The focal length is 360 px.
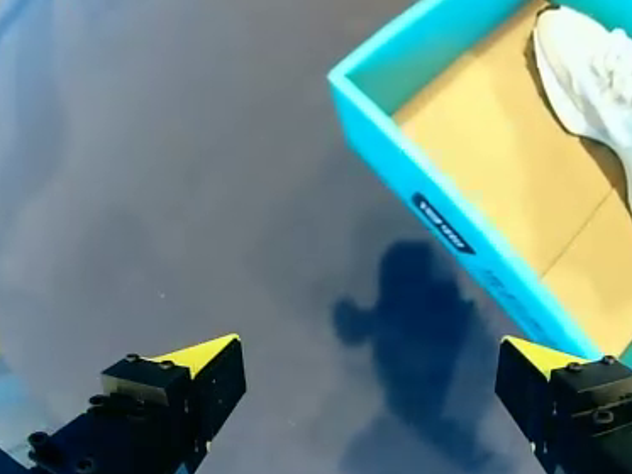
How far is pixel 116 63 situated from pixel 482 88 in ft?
1.45

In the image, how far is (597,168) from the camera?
10.62 inches

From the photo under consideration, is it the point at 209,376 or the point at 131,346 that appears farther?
the point at 131,346

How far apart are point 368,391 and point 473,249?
18.2 cm

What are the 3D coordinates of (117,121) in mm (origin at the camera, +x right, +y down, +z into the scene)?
(-245, -132, 368)

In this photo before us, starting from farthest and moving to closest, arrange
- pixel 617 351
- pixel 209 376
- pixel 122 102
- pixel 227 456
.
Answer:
pixel 122 102 > pixel 227 456 > pixel 617 351 > pixel 209 376

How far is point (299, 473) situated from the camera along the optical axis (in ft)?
1.07

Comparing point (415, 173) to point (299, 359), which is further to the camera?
point (299, 359)

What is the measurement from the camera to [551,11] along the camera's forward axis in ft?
0.72

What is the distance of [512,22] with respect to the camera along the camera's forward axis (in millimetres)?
285

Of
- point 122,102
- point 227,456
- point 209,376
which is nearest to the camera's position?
point 209,376

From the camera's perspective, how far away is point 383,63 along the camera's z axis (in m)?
0.20

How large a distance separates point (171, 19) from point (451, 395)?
52.7cm

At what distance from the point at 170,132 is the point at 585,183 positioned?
0.43 metres

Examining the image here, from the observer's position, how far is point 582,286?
0.27m

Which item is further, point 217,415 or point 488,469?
point 488,469

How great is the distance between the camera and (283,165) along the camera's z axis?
32.9 centimetres

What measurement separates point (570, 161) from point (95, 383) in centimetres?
60.5

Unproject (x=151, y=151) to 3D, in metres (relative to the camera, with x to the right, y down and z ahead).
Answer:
(-0.184, -0.090, 0.356)

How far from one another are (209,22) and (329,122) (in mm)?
202

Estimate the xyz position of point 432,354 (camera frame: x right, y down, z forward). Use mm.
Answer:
(104, 110, 303)

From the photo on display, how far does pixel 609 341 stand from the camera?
0.26 m

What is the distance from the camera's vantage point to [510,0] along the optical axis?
0.797 ft
